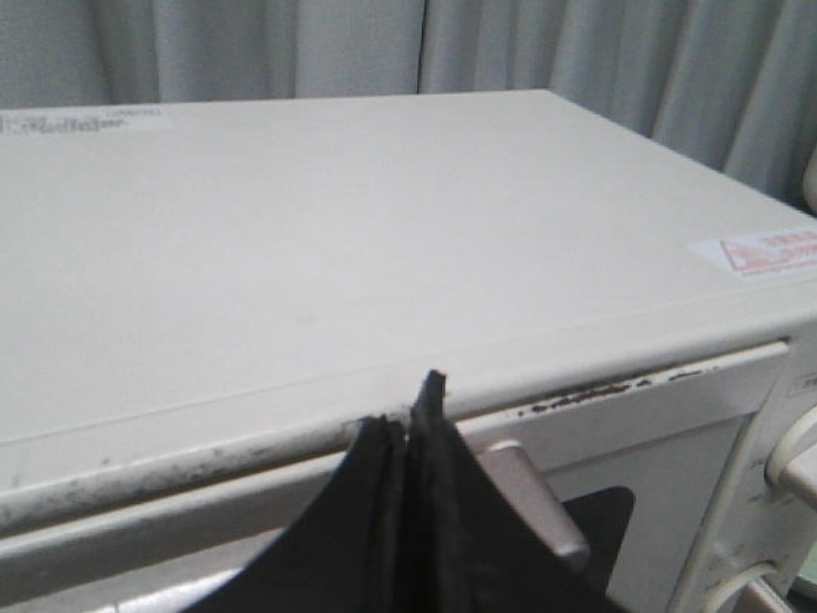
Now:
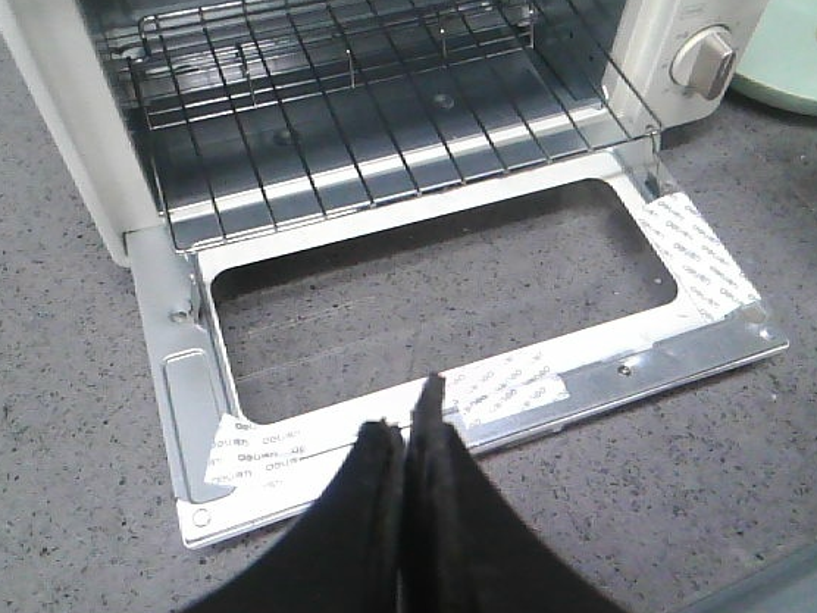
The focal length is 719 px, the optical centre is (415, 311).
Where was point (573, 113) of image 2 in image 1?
out of view
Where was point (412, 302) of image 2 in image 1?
out of view
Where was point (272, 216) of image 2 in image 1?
out of view
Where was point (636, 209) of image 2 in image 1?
out of view
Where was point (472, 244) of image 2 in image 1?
out of view
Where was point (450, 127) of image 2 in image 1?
out of view
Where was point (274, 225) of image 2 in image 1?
out of view
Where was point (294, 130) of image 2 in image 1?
out of view
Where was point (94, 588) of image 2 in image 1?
out of view
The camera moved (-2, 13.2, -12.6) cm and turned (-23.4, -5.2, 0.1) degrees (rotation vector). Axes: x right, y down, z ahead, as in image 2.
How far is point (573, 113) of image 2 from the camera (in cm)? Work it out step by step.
Match in image 1: out of view, so can't triangulate
Estimated depth ≈ 42.0 cm
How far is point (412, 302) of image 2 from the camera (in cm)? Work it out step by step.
Match in image 1: out of view, so can't triangulate
Estimated depth ≈ 39.2 cm
